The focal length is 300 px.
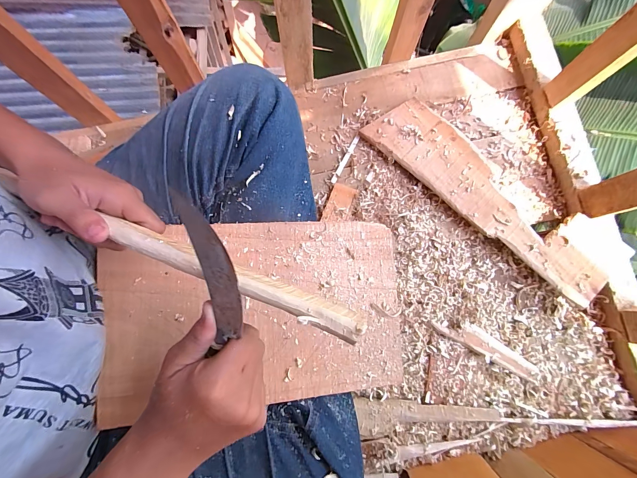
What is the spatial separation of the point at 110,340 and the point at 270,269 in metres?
0.17

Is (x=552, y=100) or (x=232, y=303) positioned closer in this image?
(x=232, y=303)

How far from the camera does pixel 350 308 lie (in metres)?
0.35

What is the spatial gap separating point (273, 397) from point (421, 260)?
0.33 meters

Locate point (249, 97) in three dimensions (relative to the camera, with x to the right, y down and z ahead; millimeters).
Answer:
(-72, -149, 315)

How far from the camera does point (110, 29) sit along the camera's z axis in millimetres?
1591

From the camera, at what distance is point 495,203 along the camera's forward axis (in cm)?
50.9

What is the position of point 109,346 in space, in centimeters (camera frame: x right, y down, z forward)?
(-21.1, 10.9, 30.1)

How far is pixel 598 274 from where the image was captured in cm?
47.3

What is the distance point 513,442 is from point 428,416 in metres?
0.14

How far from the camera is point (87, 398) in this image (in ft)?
0.91

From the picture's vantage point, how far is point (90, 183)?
240mm

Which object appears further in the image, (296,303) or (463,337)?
(463,337)

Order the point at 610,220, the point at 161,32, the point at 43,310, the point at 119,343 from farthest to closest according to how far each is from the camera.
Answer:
the point at 610,220 → the point at 161,32 → the point at 119,343 → the point at 43,310

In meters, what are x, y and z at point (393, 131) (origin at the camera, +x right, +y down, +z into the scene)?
(0.139, -0.199, 0.553)

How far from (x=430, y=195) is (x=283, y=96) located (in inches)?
13.35

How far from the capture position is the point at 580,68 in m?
0.47

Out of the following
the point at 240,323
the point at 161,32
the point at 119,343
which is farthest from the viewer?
the point at 161,32

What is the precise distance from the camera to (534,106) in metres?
0.56

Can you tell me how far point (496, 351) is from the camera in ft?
1.57

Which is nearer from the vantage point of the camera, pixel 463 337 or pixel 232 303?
pixel 232 303

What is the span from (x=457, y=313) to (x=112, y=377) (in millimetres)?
492

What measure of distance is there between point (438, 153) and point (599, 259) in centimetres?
30.3
